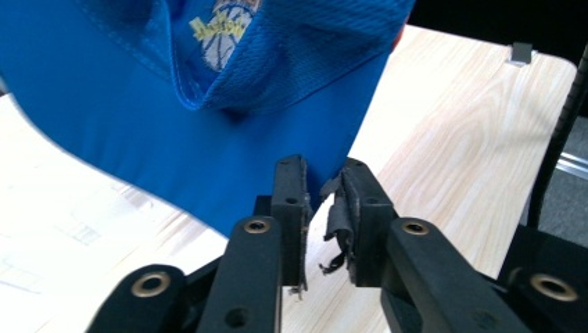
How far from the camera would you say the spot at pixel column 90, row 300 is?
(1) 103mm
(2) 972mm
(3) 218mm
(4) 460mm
3
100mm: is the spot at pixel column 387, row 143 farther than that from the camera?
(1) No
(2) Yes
2
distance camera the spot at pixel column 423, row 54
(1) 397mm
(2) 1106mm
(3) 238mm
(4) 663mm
1
